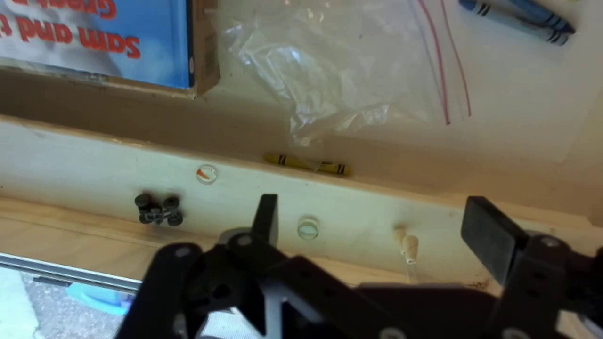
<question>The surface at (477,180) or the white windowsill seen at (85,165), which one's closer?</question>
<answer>The white windowsill seen at (85,165) is in front.</answer>
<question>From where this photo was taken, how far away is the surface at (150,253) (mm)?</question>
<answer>Looks like 303 millimetres.</answer>
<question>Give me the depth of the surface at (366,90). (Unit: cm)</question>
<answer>About 31.2 centimetres from the camera.</answer>
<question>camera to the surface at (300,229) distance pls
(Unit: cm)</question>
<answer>It's about 30.7 centimetres away.</answer>
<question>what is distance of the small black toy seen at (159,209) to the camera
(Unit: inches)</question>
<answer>11.7 inches.</answer>
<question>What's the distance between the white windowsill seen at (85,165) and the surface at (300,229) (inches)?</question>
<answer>approx 7.6 inches</answer>
